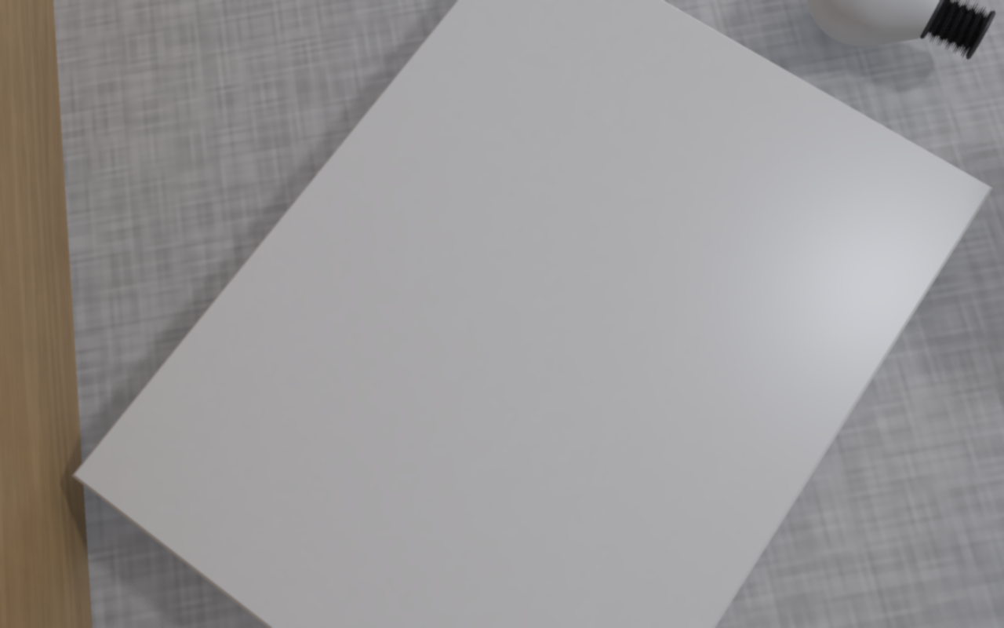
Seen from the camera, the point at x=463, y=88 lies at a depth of 36 cm.
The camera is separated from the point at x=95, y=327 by 37 cm.
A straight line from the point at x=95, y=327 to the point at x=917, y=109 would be 28 cm long.
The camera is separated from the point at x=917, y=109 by 38 cm.
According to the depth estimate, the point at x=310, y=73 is 39 cm from the camera.
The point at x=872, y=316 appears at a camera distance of 33 cm.
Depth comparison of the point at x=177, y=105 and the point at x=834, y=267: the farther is the point at x=177, y=105.
